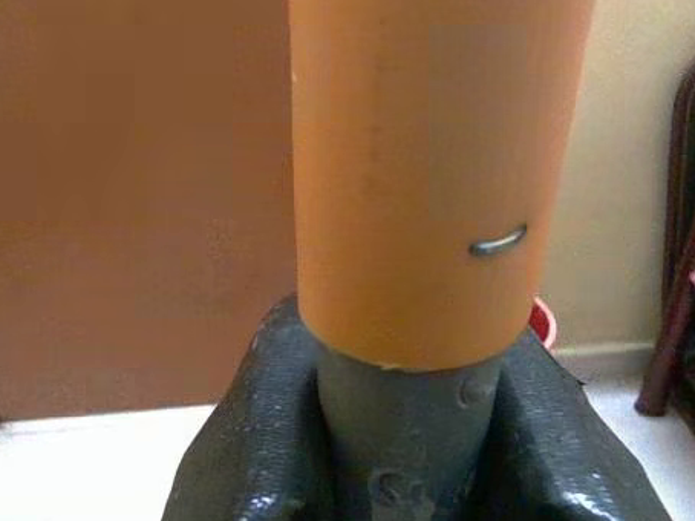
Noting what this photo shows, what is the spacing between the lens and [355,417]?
63 millimetres

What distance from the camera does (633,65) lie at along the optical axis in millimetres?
956

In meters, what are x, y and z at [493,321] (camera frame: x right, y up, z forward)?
(0.014, -0.006, 0.058)

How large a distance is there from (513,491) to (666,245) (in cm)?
113.3

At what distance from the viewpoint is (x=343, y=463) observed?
69mm

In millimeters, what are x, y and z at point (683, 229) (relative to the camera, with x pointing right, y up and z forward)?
(545, 50, 1024)

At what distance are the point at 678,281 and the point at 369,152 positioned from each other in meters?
1.104

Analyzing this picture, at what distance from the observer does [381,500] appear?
6.8 cm

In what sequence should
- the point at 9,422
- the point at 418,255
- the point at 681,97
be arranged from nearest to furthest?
the point at 418,255
the point at 681,97
the point at 9,422

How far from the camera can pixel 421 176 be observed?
0.056 meters

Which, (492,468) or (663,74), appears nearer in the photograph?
(492,468)

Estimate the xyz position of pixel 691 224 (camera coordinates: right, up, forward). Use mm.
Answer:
(552, 57, 1015)

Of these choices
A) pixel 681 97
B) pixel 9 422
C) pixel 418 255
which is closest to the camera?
pixel 418 255

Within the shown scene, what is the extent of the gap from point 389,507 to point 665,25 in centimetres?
104.6

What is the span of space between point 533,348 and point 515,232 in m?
0.022

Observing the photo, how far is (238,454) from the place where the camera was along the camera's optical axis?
2.37 inches

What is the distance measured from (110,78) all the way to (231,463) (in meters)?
0.943

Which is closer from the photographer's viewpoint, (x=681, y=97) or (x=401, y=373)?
(x=401, y=373)

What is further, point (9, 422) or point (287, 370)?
point (9, 422)

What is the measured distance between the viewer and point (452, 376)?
59mm

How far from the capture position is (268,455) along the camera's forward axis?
2.36 inches

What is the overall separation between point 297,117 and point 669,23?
1046 millimetres

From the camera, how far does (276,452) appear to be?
2.37 inches
